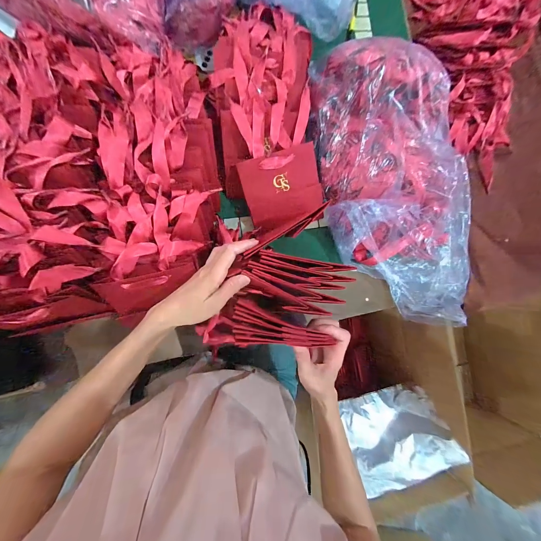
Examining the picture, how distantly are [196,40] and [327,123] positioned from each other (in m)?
0.304

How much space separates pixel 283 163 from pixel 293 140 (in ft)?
0.136

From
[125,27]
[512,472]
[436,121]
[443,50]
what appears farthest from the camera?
[512,472]

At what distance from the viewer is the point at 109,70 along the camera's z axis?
34.8 cm

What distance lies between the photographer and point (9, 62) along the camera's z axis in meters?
0.292

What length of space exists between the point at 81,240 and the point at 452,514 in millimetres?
1758

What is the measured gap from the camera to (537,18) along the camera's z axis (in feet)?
1.772

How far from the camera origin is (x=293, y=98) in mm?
395

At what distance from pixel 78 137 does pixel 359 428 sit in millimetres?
888

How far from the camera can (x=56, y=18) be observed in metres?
0.324

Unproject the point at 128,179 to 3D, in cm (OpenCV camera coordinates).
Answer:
(-19.3, -12.5, 32.1)

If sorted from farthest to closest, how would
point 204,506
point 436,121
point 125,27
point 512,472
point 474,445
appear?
1. point 474,445
2. point 512,472
3. point 436,121
4. point 125,27
5. point 204,506

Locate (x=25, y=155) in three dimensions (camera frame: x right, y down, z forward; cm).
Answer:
(-29.8, -13.9, 28.5)

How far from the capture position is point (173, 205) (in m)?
0.318

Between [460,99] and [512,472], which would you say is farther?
[512,472]

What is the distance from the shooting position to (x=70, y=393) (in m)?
0.275

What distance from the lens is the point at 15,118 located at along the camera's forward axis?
29.2cm

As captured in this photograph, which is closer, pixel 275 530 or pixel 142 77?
pixel 275 530

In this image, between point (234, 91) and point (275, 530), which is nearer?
point (275, 530)

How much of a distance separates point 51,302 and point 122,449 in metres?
0.203

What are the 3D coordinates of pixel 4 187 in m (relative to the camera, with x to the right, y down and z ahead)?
(-0.310, -0.097, 0.274)

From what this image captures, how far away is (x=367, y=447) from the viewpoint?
0.653 metres

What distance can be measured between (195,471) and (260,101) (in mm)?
486
